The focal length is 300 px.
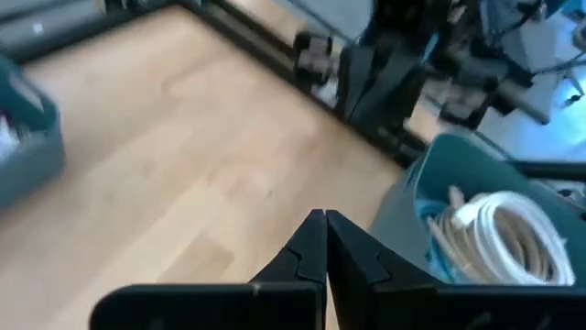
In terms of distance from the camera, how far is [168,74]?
43.5cm

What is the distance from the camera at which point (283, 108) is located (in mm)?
478

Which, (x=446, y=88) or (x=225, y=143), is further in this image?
(x=225, y=143)

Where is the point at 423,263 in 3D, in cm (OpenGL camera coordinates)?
(13.4, -10.0, -30.9)

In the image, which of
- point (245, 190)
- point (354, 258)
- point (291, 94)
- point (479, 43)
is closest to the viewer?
point (354, 258)

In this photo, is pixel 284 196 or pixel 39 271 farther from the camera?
pixel 284 196

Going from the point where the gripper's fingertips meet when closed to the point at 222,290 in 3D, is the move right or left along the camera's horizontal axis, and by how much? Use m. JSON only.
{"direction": "left", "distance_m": 0.019}

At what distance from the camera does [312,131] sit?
18.69 inches

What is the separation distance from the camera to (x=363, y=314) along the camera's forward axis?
0.064 metres

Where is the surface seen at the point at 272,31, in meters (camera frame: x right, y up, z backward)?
(-0.042, 0.251, -0.545)

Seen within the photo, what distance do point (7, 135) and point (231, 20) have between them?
38.0cm

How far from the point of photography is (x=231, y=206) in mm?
365

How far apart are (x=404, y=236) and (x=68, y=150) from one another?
387mm

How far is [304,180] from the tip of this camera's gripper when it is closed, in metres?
0.312

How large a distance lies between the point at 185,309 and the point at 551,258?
48.9 cm

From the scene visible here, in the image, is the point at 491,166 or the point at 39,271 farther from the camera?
the point at 491,166

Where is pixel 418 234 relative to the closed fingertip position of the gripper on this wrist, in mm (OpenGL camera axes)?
(115, -48, -190)

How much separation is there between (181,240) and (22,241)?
142mm

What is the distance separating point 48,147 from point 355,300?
320 millimetres

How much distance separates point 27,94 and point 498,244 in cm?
54.1

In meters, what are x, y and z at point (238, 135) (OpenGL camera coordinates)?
(-0.081, 0.047, -0.423)

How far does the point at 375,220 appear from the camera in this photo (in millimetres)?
406

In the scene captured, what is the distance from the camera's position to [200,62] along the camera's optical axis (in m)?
0.469

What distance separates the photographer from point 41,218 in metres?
0.292

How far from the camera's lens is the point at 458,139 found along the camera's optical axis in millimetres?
416

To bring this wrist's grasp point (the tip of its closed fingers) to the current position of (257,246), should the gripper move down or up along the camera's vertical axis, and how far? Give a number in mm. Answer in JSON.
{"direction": "down", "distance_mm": 73}

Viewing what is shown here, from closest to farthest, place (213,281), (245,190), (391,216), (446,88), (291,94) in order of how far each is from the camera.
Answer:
(446,88) → (213,281) → (391,216) → (245,190) → (291,94)
